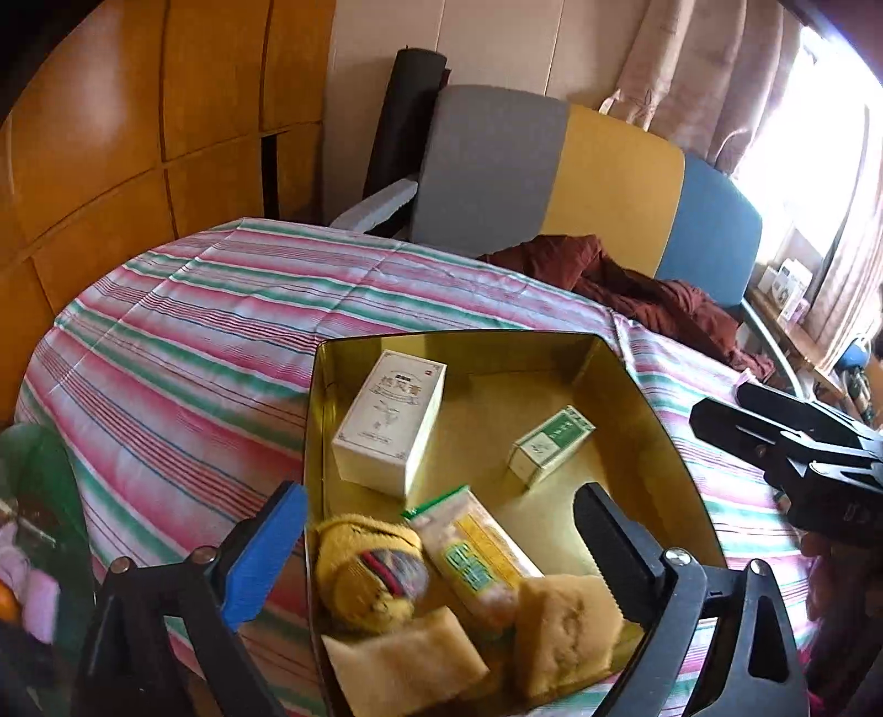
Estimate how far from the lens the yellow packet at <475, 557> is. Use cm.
19 centimetres

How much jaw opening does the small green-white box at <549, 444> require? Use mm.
35 millimetres

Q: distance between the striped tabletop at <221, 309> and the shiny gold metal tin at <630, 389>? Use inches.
19 inches

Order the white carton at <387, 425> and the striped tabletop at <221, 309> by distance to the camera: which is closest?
The white carton

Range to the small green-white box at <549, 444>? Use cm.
24 centimetres

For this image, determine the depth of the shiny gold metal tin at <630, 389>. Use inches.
11 inches

